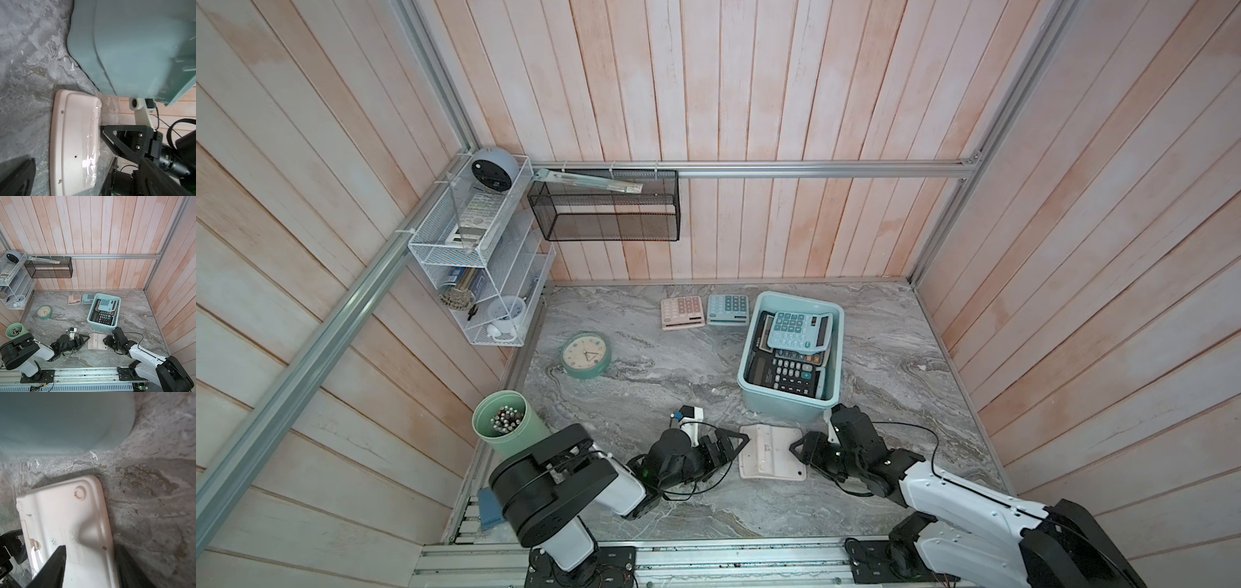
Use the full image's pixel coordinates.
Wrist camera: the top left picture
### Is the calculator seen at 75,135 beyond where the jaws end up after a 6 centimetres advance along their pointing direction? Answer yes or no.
no

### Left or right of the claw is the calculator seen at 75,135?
left

